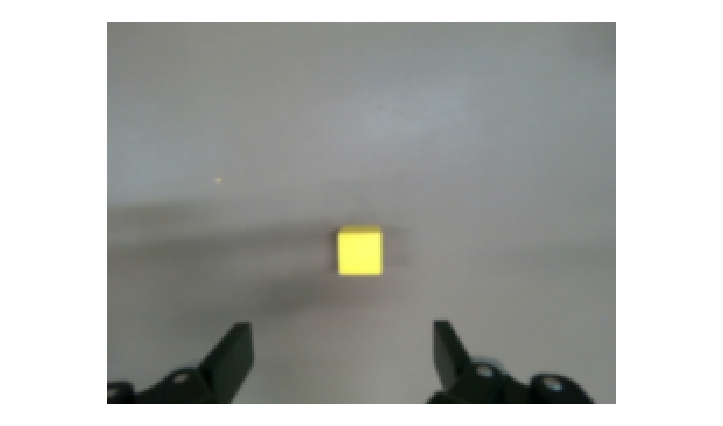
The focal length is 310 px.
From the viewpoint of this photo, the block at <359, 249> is 13.9 inches away.
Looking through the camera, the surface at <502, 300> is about 16.2 inches away.
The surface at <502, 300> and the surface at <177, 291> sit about 17.2 inches from each other.
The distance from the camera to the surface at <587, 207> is 15.4 inches.
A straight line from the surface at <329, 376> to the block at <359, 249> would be 8.2 inches long.
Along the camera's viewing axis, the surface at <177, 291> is 16.2 inches out.
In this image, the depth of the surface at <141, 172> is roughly 15.3 inches.
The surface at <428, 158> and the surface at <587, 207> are 8.4 inches apart.
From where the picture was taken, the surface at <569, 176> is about 15.2 inches away.
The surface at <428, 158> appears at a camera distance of 15.1 inches.
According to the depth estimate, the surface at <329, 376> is 16.9 inches from the camera.
